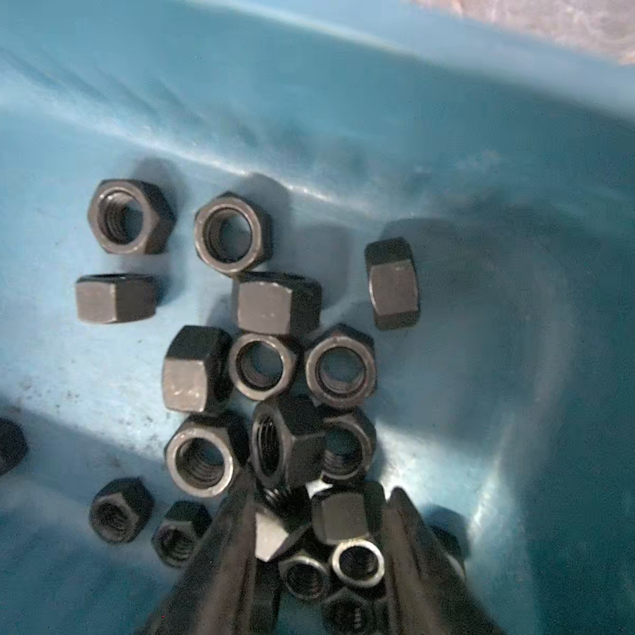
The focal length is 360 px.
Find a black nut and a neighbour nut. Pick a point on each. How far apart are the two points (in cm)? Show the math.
Black nut: at (124, 504), depth ≈ 12.2 cm
Neighbour nut: at (130, 219), depth ≈ 11.2 cm
Gap in the image plane ≈ 8.9 cm
Depth gap = 12.2 - 11.2 = 1.0 cm
Total distance = √(gap in the image plane² + depth gap²) = √(8.9² + 1.0²) = 9.0 cm
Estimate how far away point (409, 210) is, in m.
0.10
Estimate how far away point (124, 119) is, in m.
0.11
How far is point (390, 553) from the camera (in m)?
0.08
